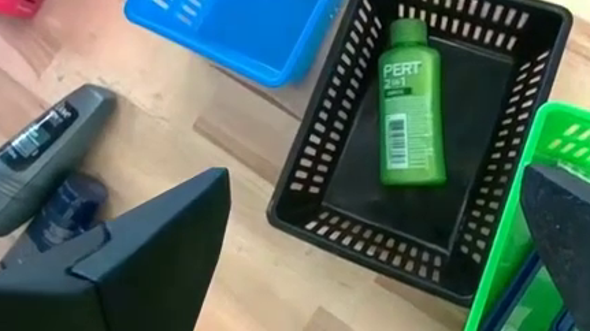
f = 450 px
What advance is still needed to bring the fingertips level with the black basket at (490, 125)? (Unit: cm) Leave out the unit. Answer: 15.5
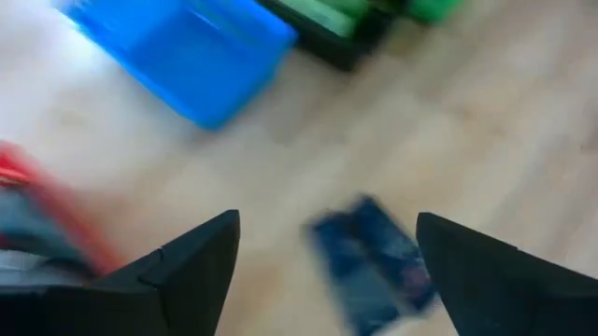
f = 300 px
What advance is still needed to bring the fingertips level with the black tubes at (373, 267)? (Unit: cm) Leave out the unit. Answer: 10.4
